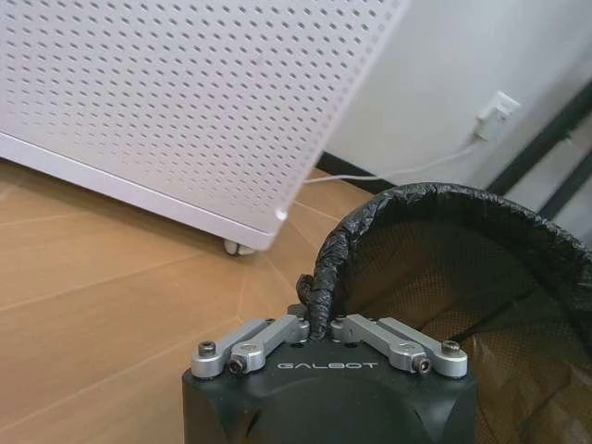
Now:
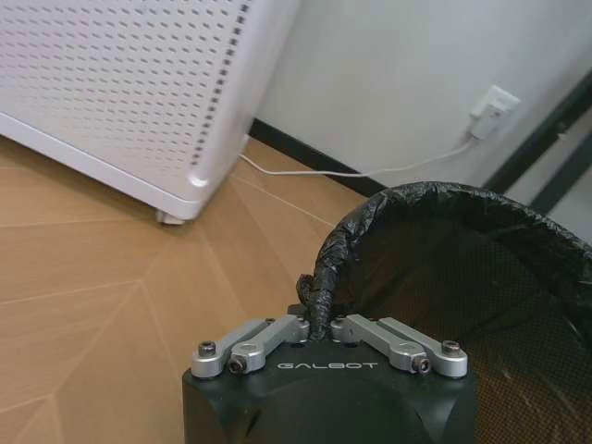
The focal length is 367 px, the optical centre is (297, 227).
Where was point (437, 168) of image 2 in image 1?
[445, 168]
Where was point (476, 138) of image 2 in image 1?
[483, 139]
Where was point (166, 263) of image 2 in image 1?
[250, 295]
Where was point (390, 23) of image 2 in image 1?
[412, 36]
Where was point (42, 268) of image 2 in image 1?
[151, 321]
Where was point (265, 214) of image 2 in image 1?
[309, 228]
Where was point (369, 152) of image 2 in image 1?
[384, 155]
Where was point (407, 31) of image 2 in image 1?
[427, 44]
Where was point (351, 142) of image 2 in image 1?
[368, 147]
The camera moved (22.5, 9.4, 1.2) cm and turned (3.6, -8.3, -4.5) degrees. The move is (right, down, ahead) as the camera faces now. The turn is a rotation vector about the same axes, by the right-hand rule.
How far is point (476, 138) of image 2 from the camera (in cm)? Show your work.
In image 1: (483, 139)
Lens distortion: small
Corrected for the turn = (483, 139) rotated by (-3.6, 8.3, 4.5) degrees = (559, 174)
Shift in x = 559 - 476 = 83 px
Pixels from centre = 559 - 297 = 262 px
Depth = (focal length * move right - pixels from centre * move ahead) / shift = (367 * 22.5 - 262 * 1.2) / 83 = (8257.5 - 314.4) / 83 = 7943.1 / 83 = 95.7 cm
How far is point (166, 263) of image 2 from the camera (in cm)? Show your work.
In image 1: (250, 295)
Lens distortion: small
Corrected for the turn = (250, 295) rotated by (-3.6, 8.3, 4.5) degrees = (297, 317)
Shift in x = 297 - 166 = 131 px
Pixels from centre = 297 - 297 = 0 px
Depth = (focal length * move right - pixels from centre * move ahead) / shift = (367 * 22.5 - 0 * 1.2) / 131 = (8257.5 - 0) / 131 = 8257.5 / 131 = 63.0 cm
